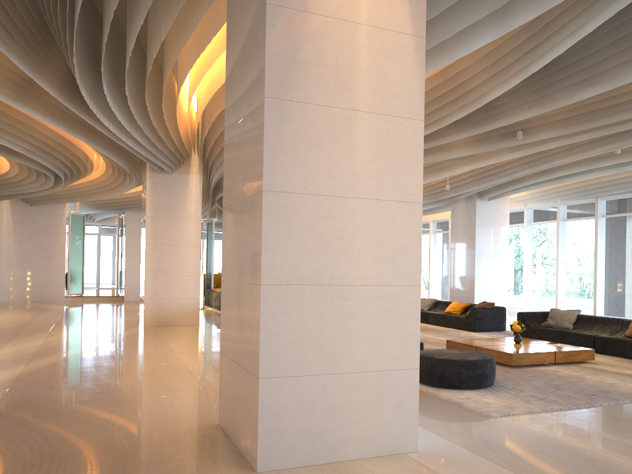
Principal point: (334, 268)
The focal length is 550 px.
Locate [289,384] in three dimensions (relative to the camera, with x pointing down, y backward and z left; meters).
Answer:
(0.79, -3.72, 0.31)

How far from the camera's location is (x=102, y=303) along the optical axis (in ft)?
64.4

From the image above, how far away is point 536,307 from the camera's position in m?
17.4

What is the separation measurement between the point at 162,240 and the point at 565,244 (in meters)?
11.5

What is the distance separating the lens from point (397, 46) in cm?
405

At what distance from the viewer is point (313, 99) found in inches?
149

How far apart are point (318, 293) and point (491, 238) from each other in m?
13.5

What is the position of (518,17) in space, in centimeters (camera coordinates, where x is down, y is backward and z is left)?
(-217, -474, -159)

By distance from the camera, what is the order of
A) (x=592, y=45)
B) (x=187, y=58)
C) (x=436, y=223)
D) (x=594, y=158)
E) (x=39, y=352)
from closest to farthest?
(x=592, y=45) → (x=187, y=58) → (x=39, y=352) → (x=594, y=158) → (x=436, y=223)

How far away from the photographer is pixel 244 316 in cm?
402

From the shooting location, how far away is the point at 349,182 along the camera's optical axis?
12.8 feet

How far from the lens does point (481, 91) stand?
6.82 metres

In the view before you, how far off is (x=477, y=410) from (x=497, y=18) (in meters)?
3.70

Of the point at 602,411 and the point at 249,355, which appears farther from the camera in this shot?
the point at 602,411

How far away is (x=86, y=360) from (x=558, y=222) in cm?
1364

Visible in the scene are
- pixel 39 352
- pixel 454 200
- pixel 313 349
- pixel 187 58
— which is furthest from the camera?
pixel 454 200

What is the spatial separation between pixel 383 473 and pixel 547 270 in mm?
14846

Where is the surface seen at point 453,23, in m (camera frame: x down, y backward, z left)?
(-2.30, -5.12, -1.11)

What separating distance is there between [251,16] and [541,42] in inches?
124

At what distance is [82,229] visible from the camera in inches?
850

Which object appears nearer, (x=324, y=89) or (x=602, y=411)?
(x=324, y=89)

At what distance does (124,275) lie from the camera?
21.2m

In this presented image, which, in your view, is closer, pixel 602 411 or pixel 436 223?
pixel 602 411
